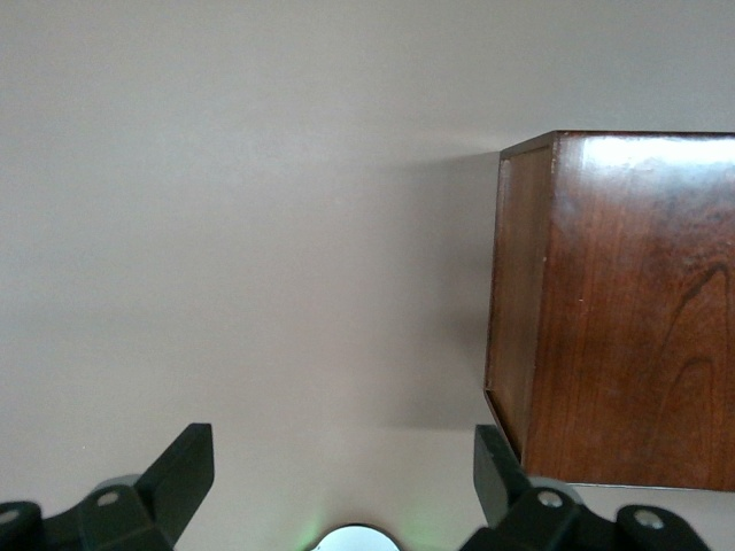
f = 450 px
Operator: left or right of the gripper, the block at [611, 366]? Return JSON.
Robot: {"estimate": "right"}
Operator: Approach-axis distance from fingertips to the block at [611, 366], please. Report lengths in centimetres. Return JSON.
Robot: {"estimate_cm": 25.6}
